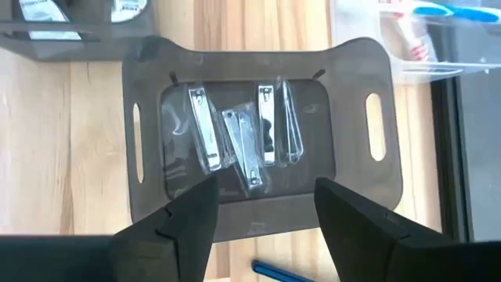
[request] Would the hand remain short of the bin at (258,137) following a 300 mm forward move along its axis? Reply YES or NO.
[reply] NO
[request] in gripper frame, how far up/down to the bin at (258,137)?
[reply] 29 mm down
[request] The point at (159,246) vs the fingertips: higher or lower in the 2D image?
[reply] lower
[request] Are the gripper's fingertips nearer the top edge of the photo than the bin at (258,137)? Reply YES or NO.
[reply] NO
